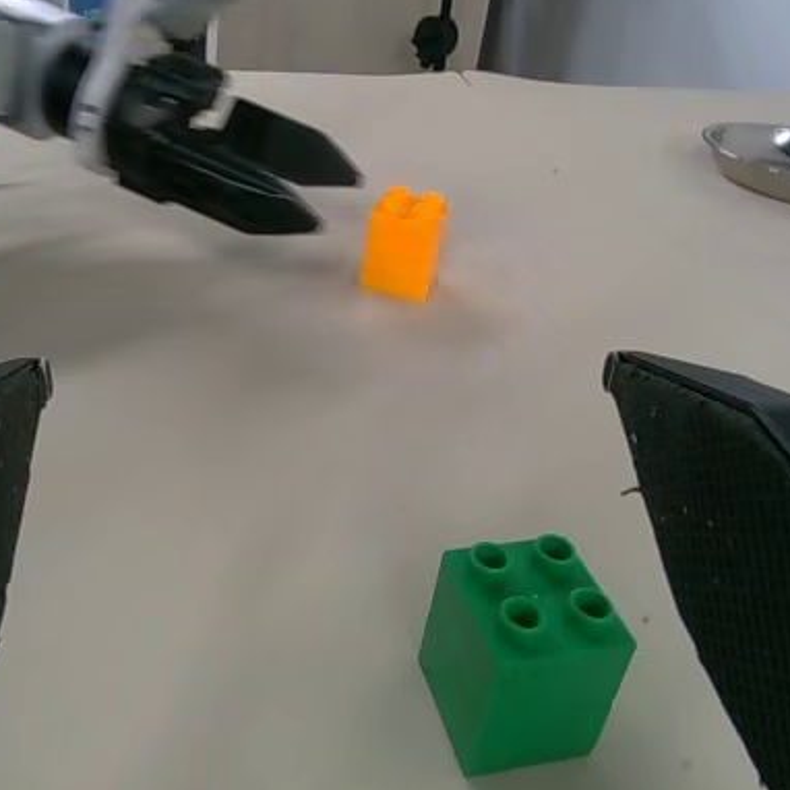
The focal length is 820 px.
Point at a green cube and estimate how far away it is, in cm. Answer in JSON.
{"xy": [526, 648], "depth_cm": 16.8}
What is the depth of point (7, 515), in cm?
8.7
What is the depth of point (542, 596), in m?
0.18
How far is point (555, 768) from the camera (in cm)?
18.6
